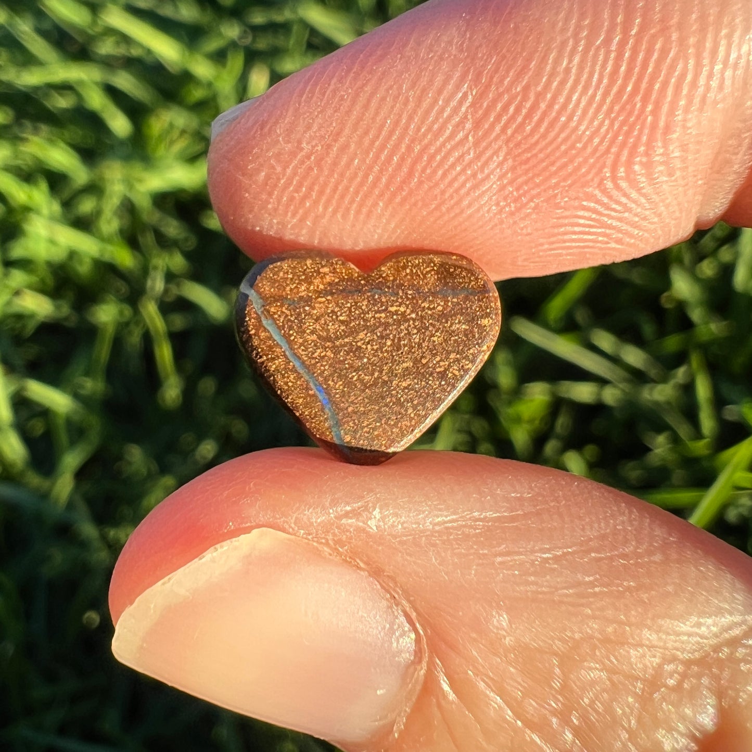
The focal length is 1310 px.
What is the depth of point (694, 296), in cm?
7.3
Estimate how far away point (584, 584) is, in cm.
6.0
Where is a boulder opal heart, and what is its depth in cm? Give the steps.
Position in the image: (366, 344)
Endpoints: (242, 346), (495, 339)
Size in the image = sqrt((495 - 242)^2 + (346 - 339)^2) = 253 px
Real size: about 1.2 cm
Depth = focal length * real size / size in the image = 1310 * 1.2 / 253 = 6.2 cm
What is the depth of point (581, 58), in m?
0.064
